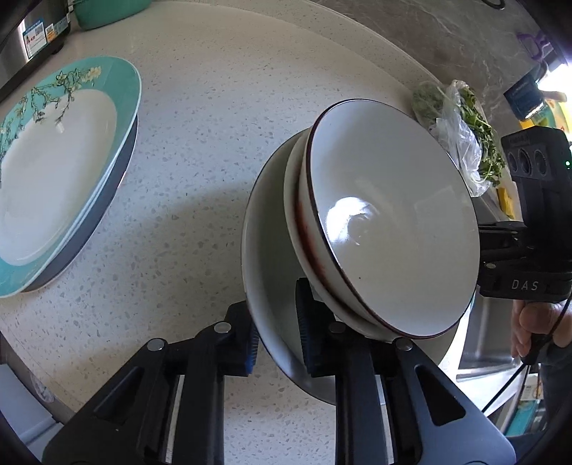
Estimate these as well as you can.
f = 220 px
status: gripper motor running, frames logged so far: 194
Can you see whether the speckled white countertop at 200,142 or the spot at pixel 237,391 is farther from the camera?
Of the speckled white countertop at 200,142 and the spot at pixel 237,391, the one farther from the camera is the speckled white countertop at 200,142.

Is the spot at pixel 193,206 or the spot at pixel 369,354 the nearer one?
Between the spot at pixel 193,206 and the spot at pixel 369,354, the one more in the foreground is the spot at pixel 369,354.

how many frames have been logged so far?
194 frames have been logged so far.

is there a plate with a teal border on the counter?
yes, there's a plate with a teal border on the left.

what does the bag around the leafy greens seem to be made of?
clear plastic

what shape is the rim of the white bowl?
the rim of the bowl is round.

